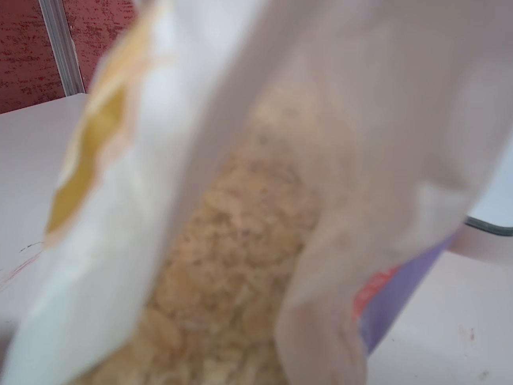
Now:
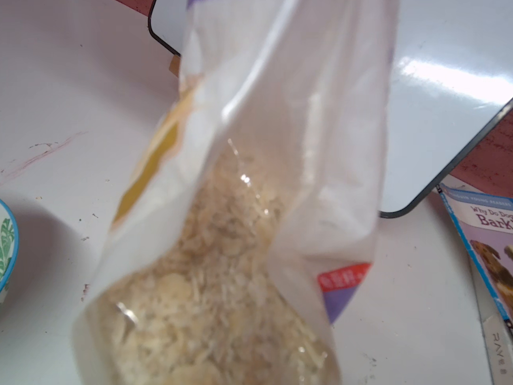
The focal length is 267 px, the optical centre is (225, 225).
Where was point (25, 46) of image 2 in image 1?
[23, 150]
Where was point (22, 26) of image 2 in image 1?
[21, 135]
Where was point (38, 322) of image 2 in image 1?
out of view
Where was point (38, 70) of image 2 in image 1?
[35, 169]
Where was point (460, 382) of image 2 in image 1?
out of view
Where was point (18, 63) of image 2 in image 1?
[14, 167]
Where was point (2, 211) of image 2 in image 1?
out of view
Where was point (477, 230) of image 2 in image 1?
out of view
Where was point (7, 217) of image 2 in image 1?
out of view
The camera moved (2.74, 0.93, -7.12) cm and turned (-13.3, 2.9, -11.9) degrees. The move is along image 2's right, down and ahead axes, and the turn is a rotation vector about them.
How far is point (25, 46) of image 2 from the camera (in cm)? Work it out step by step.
In image 1: (23, 150)
Lens distortion: small, but non-square pixels can throw off triangulation
Depth by eye ≈ 39.5 cm
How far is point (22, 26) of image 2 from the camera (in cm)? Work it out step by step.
In image 1: (21, 135)
Lens distortion: small, but non-square pixels can throw off triangulation
Depth by eye ≈ 42.8 cm
